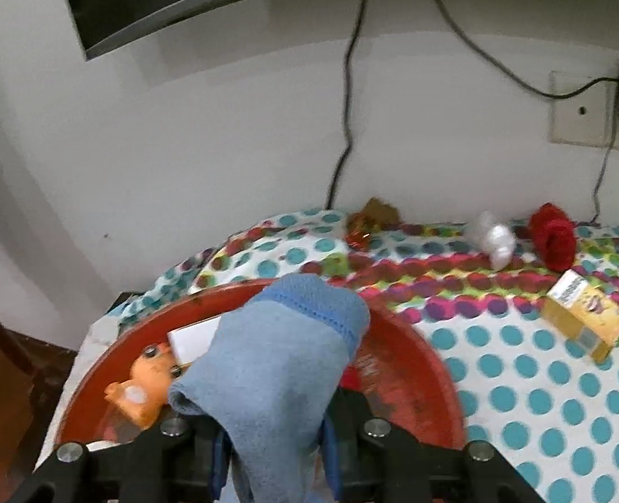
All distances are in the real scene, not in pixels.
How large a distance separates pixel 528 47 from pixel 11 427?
1825 mm

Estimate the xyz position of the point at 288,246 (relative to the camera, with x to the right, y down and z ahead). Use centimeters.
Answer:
(-2.4, -0.6, 39.8)

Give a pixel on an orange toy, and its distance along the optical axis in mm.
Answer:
[138,392], 243 mm

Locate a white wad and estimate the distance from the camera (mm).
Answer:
[497,236], 337 mm

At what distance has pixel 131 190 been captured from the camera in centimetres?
52.1

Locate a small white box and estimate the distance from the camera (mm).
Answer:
[192, 338], 242 mm

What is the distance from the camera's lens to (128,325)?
1.897ft

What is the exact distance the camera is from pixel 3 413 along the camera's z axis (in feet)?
3.061

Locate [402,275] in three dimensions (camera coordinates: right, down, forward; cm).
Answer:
(10.0, 2.5, 36.6)

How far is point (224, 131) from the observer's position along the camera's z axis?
1.401 feet

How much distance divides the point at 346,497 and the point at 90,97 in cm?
57.9

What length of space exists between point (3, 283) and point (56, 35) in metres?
1.044

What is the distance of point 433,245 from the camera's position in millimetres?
399

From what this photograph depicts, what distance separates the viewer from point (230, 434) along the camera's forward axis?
7.4 cm

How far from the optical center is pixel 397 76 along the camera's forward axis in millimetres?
341

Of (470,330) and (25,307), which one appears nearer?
(470,330)

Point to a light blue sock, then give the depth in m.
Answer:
[280,375], 0.081 m

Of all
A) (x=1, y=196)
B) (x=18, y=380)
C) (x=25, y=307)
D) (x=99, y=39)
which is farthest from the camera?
(x=18, y=380)

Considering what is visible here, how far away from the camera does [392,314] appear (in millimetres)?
275

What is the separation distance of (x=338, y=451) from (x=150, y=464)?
42 millimetres

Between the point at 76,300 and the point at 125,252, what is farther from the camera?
the point at 76,300

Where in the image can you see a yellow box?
(585, 312)

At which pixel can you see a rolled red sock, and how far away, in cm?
(553, 236), 30.6 cm
